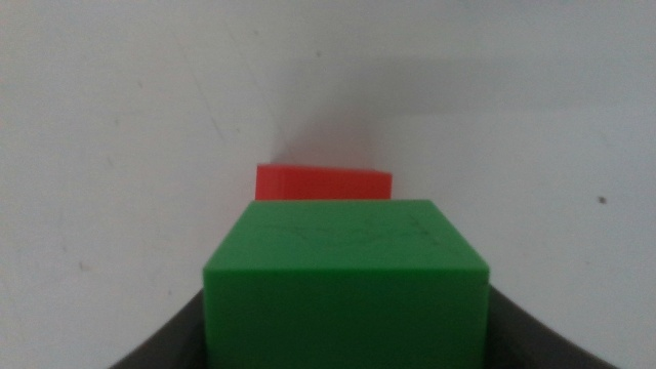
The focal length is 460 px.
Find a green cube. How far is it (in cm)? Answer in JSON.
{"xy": [344, 281], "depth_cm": 8.9}
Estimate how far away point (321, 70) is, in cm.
21.1
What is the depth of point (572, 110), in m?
0.213
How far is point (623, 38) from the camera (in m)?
0.211
